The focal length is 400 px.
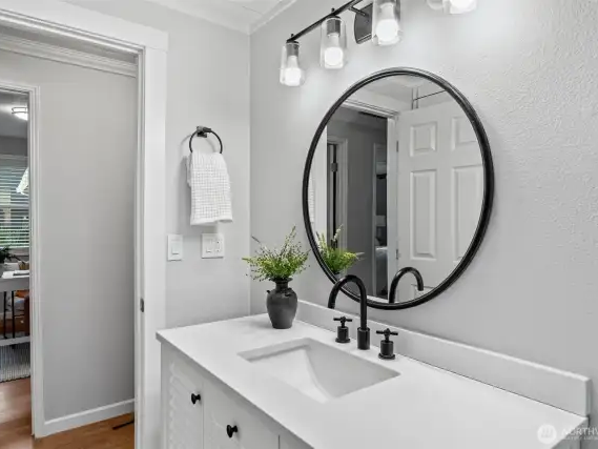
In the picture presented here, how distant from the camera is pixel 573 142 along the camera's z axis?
0.93 meters

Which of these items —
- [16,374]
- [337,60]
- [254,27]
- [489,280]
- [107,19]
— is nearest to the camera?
[489,280]

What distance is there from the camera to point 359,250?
1.50 m

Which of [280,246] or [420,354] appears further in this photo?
[280,246]

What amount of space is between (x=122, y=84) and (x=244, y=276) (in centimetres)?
157

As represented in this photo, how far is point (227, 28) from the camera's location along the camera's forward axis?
1997 millimetres

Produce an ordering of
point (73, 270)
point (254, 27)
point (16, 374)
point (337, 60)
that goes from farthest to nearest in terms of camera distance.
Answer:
point (16, 374) → point (73, 270) → point (254, 27) → point (337, 60)

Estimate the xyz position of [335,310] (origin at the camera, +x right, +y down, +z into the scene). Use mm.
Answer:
(143, 334, 1566)

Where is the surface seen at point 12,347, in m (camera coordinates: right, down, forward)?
(-2.89, 1.24, 4.06)

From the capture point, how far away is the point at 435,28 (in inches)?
47.8

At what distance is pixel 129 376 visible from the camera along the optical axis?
2671mm

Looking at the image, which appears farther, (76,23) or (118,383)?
(118,383)

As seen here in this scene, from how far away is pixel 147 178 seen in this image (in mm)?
1775

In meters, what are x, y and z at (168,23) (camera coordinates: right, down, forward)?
(-0.59, -0.91, 1.83)

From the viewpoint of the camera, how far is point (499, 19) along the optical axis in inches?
41.7

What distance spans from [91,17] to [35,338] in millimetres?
1789

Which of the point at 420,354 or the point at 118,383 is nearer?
the point at 420,354

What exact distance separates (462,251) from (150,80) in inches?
57.8

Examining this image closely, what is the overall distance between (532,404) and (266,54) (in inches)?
68.9

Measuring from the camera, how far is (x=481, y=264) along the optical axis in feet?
3.62

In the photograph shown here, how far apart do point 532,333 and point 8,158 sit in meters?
6.21

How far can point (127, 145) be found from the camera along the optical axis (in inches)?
105

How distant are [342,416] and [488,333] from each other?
49cm
